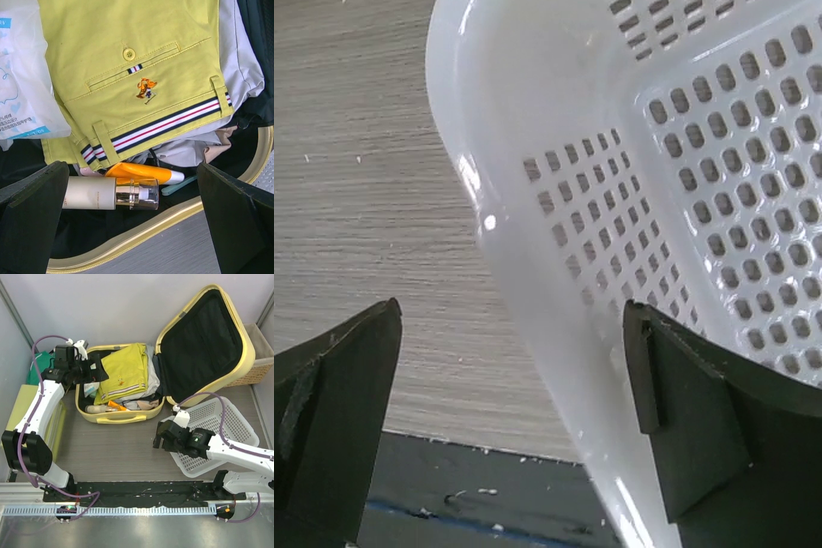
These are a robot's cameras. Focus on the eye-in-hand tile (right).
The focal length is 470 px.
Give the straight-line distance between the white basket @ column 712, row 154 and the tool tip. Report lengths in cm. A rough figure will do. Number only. 12
